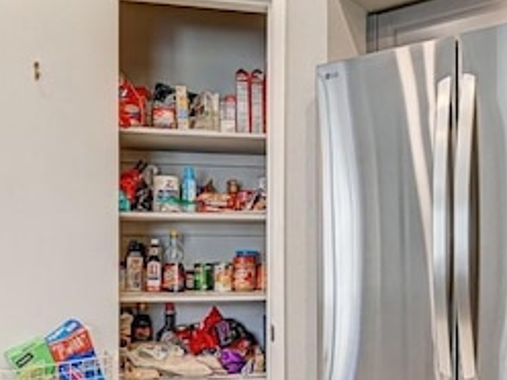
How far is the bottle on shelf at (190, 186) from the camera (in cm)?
217.8
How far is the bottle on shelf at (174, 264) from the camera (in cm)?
220.3
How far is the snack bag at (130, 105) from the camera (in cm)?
206.2
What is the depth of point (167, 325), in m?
2.39
